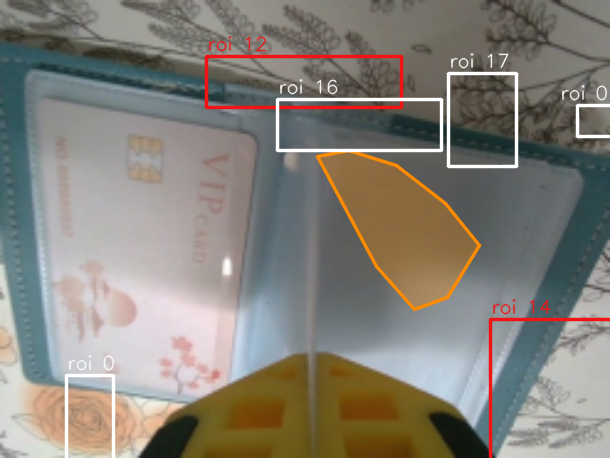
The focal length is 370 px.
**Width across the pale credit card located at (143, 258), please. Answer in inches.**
roughly 2.3 inches

